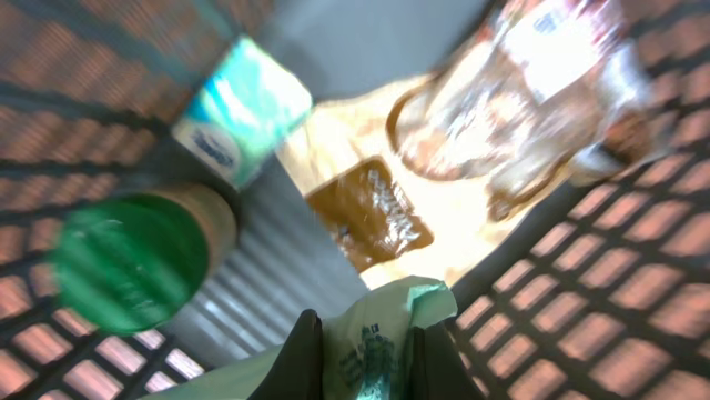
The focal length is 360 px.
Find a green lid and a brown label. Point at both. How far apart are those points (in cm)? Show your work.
Green lid: at (129, 256), depth ≈ 16.5 cm
Brown label: at (361, 205), depth ≈ 24.0 cm
Offset in the image plane ≈ 11.1 cm
Depth offset = 24.0 − 16.5 = 7.5 cm
Straight-line distance = √(offset in the image plane² + depth offset²) = √(11.1² + 7.5²) = 13.4 cm
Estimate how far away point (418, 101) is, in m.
0.23
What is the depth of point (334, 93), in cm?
24.3
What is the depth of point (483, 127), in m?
0.23
